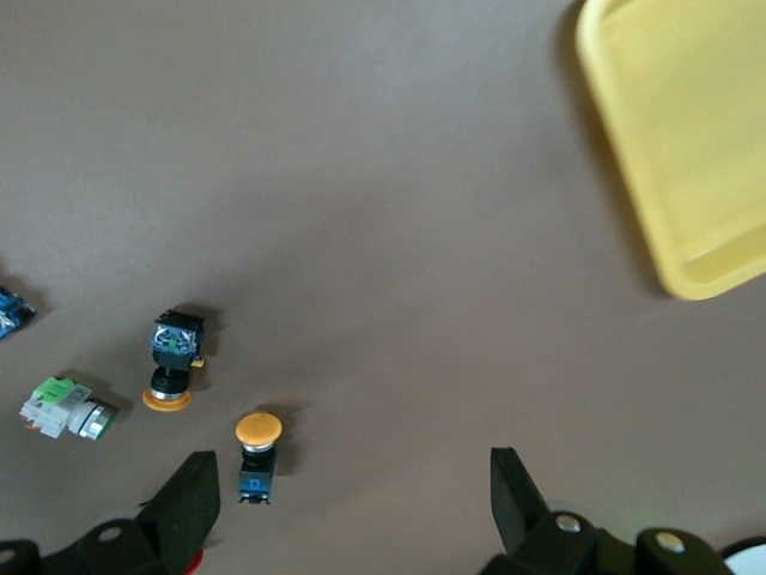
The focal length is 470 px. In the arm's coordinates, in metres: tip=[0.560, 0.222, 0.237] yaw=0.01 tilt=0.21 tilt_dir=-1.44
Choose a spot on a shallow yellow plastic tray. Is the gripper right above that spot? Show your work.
Shallow yellow plastic tray: pixel (674, 68)
Spot straight below the gripper: (362, 270)
Gap right in the image ≈ 0.243 m
Gap up in the image ≈ 0.154 m
Image right, in the arm's axes = (cos(yaw), sin(yaw)) = (cos(0.01), sin(0.01)) = (1.000, 0.010)
Image up, in the arm's axes = (-sin(yaw), cos(yaw)) = (-0.010, 1.000)
Move = gap right * image right + gap up * image up = 0.243 * (1.000, 0.010) + 0.154 * (-0.010, 1.000) = (0.241, 0.156) m
Target = tip + move = (0.560, 0.222) + (0.241, 0.156) = (0.801, 0.378) m
Length of the move = sqrt(0.241^2 + 0.156^2) = 0.287 m
Lined up (within 0.02 m)? 0.287 >= 0.02, so no
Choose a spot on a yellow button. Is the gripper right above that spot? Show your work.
Yellow button: pixel (259, 430)
Spot straight below the gripper: (362, 270)
Gap right in the image ≈ -0.093 m
Gap up in the image ≈ -0.133 m
Image right, in the arm's axes = (cos(yaw), sin(yaw)) = (cos(0.01), sin(0.01)) = (1.000, 0.010)
Image up, in the arm's axes = (-sin(yaw), cos(yaw)) = (-0.010, 1.000)
Move = gap right * image right + gap up * image up = -0.093 * (1.000, 0.010) + (-0.133) * (-0.010, 1.000) = (-0.092, -0.134) m
Target = tip + move = (0.560, 0.222) + (-0.092, -0.134) = (0.468, 0.088) m
Length of the move = sqrt((-0.092)^2 + (-0.134)^2) = 0.163 m
Lined up (within 0.02 m)? 0.163 >= 0.02, so no
